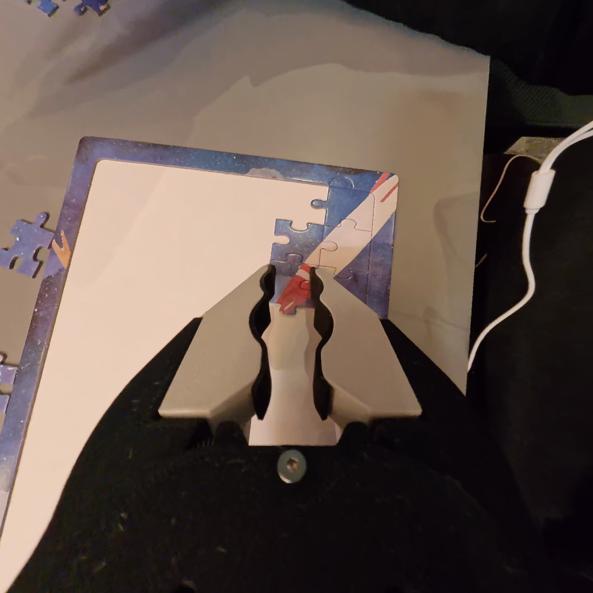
point [525, 489] camera range: 5.5 inches
point [139, 588] depth value: 1.4 inches
point [6, 284] camera range: 6.1 inches
point [525, 489] distance from point [494, 16]: 11.4 inches
measured depth of point [461, 288]: 6.2 inches
point [443, 110] depth value: 6.8 inches
